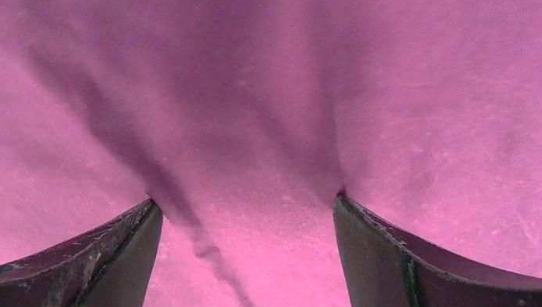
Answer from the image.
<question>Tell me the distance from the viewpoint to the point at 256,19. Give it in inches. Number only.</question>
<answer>4.2</answer>
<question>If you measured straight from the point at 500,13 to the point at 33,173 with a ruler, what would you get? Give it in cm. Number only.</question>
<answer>17.8</answer>
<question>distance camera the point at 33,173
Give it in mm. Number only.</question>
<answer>133</answer>
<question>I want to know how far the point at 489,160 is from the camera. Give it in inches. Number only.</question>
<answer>5.5</answer>
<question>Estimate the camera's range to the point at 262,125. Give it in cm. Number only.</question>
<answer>12.7</answer>
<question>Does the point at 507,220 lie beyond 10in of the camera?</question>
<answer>No.</answer>
